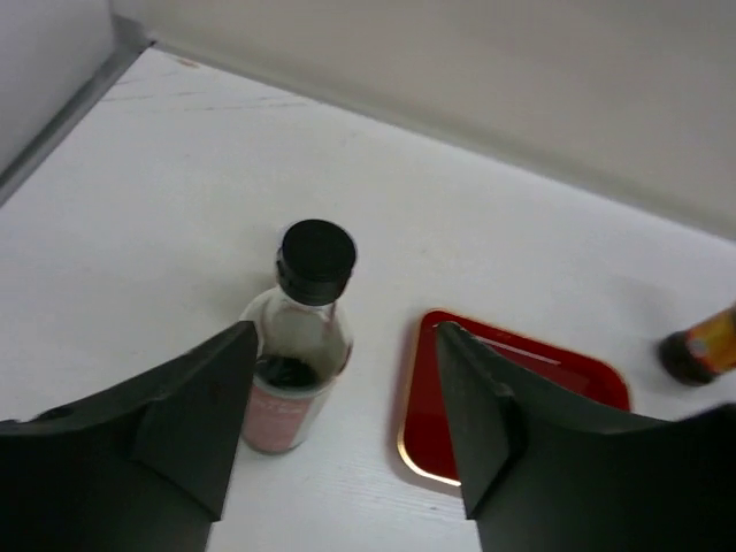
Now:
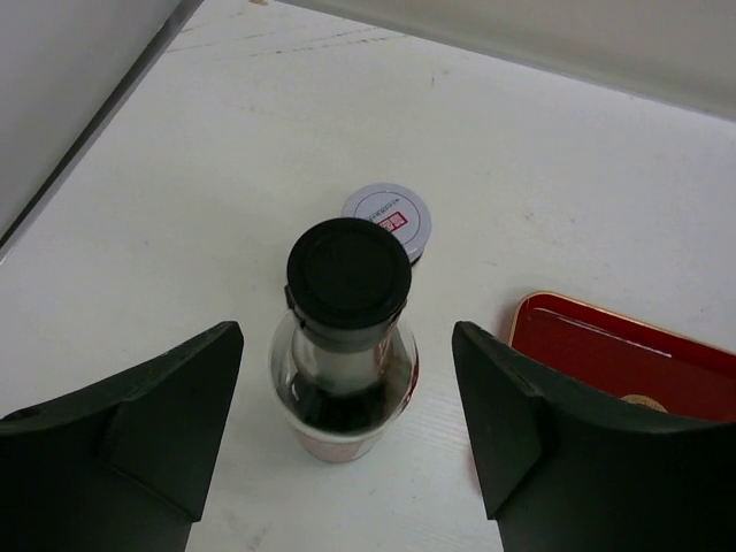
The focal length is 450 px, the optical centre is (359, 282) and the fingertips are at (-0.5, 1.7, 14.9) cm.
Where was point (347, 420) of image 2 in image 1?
[299, 380]
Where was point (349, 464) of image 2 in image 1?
[285, 454]
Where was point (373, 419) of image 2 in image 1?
[317, 380]
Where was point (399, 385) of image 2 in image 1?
[335, 358]
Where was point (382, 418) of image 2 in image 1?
[322, 382]
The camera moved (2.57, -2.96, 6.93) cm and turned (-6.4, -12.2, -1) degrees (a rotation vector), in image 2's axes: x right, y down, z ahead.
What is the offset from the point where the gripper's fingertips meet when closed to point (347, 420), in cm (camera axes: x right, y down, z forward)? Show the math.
Same point in image 1: (299, 380)
Lens distortion: small
Without the rotation = (299, 380) rotated by (6.4, 12.2, 1) degrees = (394, 328)
Parallax in y = 328 - 420 = -92 px
Pixels from centre = 328 - 282 = 46 px
Depth = (focal length · move down - pixels from centre · move ahead) / parallax = (450 · (-2.96) - 46 · 6.93) / (-92) = (-1332 - 318.78) / (-92) = -1650.78 / (-92) = 17.9 cm
Right of the camera = (x - centre x) · depth / focal length = (347 - 359) · 17.9 / 450 = -0.5 cm
Down from the camera = (y - centre y) · depth / focal length = (420 - 282) · 17.9 / 450 = 5.5 cm
From the fingertips = (right, down, depth) - fingertips = (-0.5, 5.5, 17.9) - (-0.5, 1.7, 14.9) = (0.0, 3.8, 3.0) cm
Between the fingers? no
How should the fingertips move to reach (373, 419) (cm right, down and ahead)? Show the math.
Same point in image 1: (317, 380)
Lens distortion: small
Without the rotation = (317, 380) rotated by (6.4, 12.2, 1) degrees = (412, 328)
Parallax in y = 328 - 419 = -91 px
Pixels from centre = 328 - 282 = 46 px
Depth = (focal length · move down - pixels from centre · move ahead) / parallax = (450 · (-2.96) - 46 · 6.93) / (-91) = (-1332 - 318.78) / (-91) = -1650.78 / (-91) = 18.1 cm
Right of the camera = (x - centre x) · depth / focal length = (373 - 359) · 18.1 / 450 = 0.6 cm
Down from the camera = (y - centre y) · depth / focal length = (419 - 282) · 18.1 / 450 = 5.5 cm
From the fingertips = (right, down, depth) - fingertips = (0.6, 5.5, 18.1) - (-0.5, 1.7, 14.9) = (1.1, 3.8, 3.2) cm
Between the fingers? no
